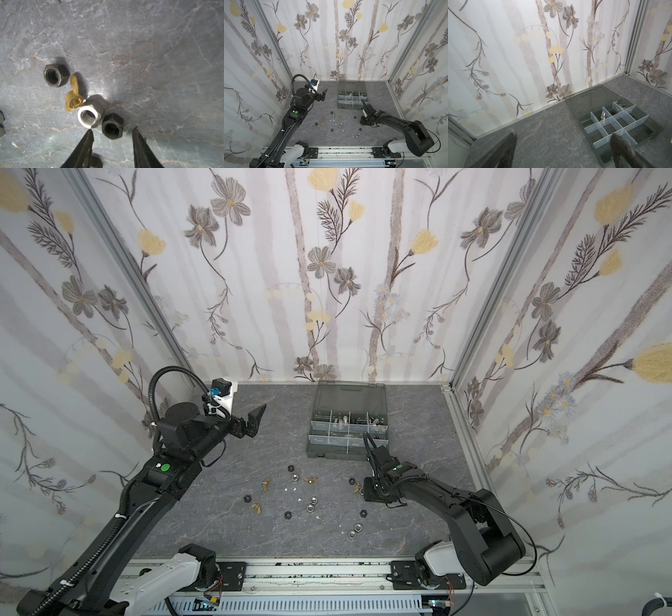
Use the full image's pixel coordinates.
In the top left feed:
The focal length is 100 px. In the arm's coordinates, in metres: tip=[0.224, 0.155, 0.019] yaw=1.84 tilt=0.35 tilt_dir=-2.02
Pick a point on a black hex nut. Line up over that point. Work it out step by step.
Black hex nut: at (112, 126)
Going straight down, the gripper lands at: (110, 134)
Offset right in the image ≈ 0.000 m
Offset up in the image ≈ 0.003 m
Image right, in the arm's axes = (cos(yaw), sin(yaw)) = (cos(1.84), sin(1.84)) = (-0.266, 0.964)
Image up, in the arm's axes = (-sin(yaw), cos(yaw)) = (-0.964, -0.266)
Move = offset right * image right + offset up * image up = 0.000 * (-0.266, 0.964) + 0.003 * (-0.964, -0.266) = (-0.003, -0.001) m
Target = tip + move = (0.224, 0.155) + (-0.003, -0.001) = (0.221, 0.154) m
Distance to move = sqrt((-0.003)^2 + (-0.001)^2) = 0.003 m
Already lined up (within 0.02 m)? 0.003 < 0.02, so yes
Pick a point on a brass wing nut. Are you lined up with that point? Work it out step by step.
Brass wing nut: at (74, 100)
Going straight down, the gripper lands at: (110, 134)
Offset right in the image ≈ -0.037 m
Offset up in the image ≈ 0.030 m
Image right, in the arm's axes = (cos(yaw), sin(yaw)) = (cos(1.84), sin(1.84)) = (-0.266, 0.964)
Image up, in the arm's axes = (-sin(yaw), cos(yaw)) = (-0.964, -0.266)
Move = offset right * image right + offset up * image up = -0.037 * (-0.266, 0.964) + 0.030 * (-0.964, -0.266) = (-0.019, -0.044) m
Target = tip + move = (0.224, 0.155) + (-0.019, -0.044) = (0.205, 0.111) m
Distance to move = sqrt((-0.019)^2 + (-0.044)^2) = 0.048 m
Lined up (within 0.02 m)? 0.048 >= 0.02, so no
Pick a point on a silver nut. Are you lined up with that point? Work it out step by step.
Silver nut: at (89, 116)
Going straight down, the gripper lands at: (110, 134)
Offset right in the image ≈ -0.027 m
Offset up in the image ≈ 0.010 m
Image right, in the arm's axes = (cos(yaw), sin(yaw)) = (cos(1.84), sin(1.84)) = (-0.266, 0.964)
Image up, in the arm's axes = (-sin(yaw), cos(yaw)) = (-0.964, -0.266)
Move = offset right * image right + offset up * image up = -0.027 * (-0.266, 0.964) + 0.010 * (-0.964, -0.266) = (-0.002, -0.029) m
Target = tip + move = (0.224, 0.155) + (-0.002, -0.029) = (0.222, 0.126) m
Distance to move = sqrt((-0.002)^2 + (-0.029)^2) = 0.029 m
Lined up (within 0.02 m)? 0.029 >= 0.02, so no
